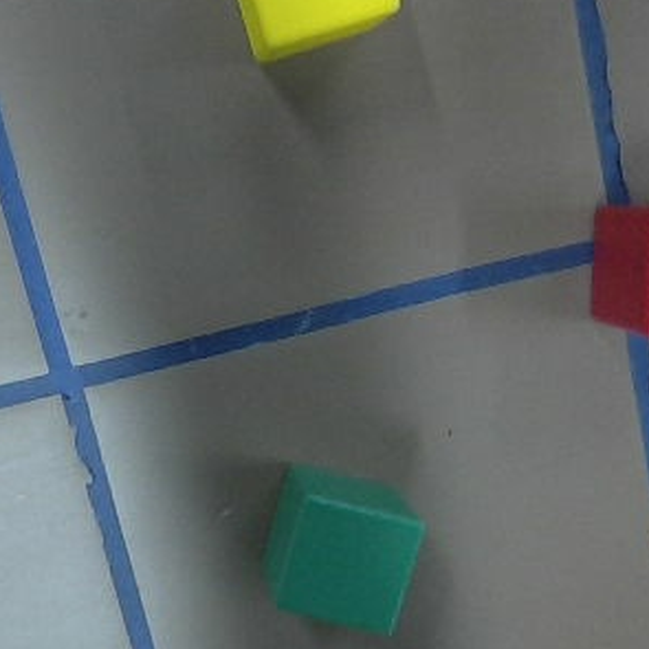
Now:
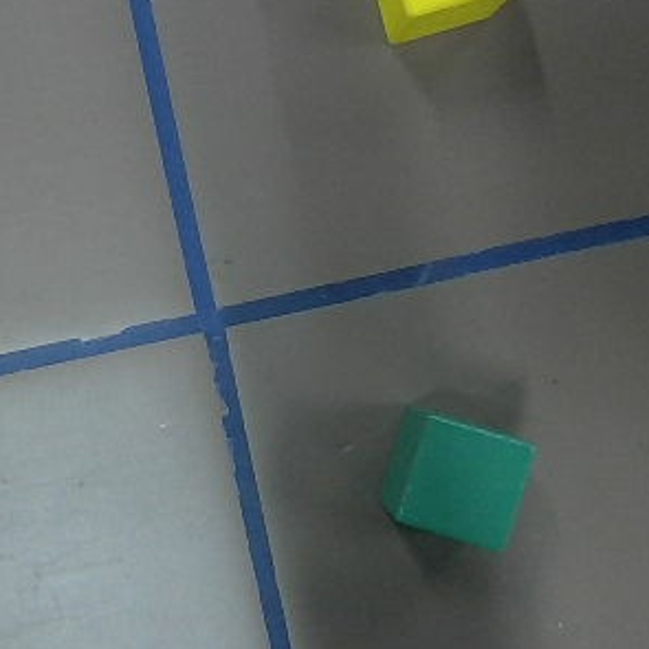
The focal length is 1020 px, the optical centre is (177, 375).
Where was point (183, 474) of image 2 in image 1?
[47, 547]
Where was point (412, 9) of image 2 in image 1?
[274, 37]
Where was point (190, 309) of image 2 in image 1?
[42, 368]
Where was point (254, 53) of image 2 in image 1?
[101, 74]
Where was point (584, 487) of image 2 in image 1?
[480, 542]
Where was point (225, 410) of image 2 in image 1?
[88, 477]
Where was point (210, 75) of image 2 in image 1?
[51, 102]
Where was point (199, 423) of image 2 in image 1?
[61, 493]
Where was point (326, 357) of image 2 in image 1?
[199, 416]
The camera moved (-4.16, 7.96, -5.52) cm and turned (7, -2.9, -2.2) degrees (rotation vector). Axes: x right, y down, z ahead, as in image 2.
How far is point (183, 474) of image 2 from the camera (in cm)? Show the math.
Match in image 1: (47, 547)
Lens distortion: small
Corrected for the turn = (47, 547) rotated by (-7, 2.9, 2.2) degrees = (87, 673)
Parallax in y = 673 - 474 = 199 px
Pixels from centre = 673 - 375 = 298 px
Depth = (focal length * move down - pixels from centre * move ahead) / parallax = (1020 * 7.96 - 298 * (-5.52)) / 199 = (8119.2 - (-1644.96)) / 199 = 9764.16 / 199 = 49.1 cm
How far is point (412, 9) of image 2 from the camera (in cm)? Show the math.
Match in image 1: (274, 37)
Lens distortion: small
Corrected for the turn = (274, 37) rotated by (-7, 2.9, 2.2) degrees = (333, 174)
Parallax in y = 174 - 9 = 165 px
Pixels from centre = 174 - 375 = -201 px
Depth = (focal length * move down - pixels from centre * move ahead) / parallax = (1020 * 7.96 - (-201) * (-5.52)) / 165 = (8119.2 - 1109.52) / 165 = 7009.68 / 165 = 42.5 cm
